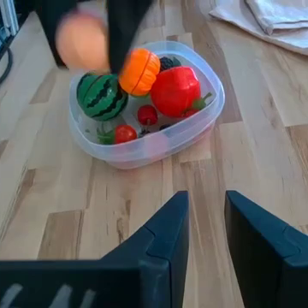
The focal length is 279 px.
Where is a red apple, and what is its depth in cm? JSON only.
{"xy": [177, 89], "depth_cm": 29.3}
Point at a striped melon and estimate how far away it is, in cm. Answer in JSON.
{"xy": [100, 95], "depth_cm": 30.1}
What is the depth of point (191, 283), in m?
0.219
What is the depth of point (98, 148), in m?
0.273
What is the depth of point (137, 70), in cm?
29.1
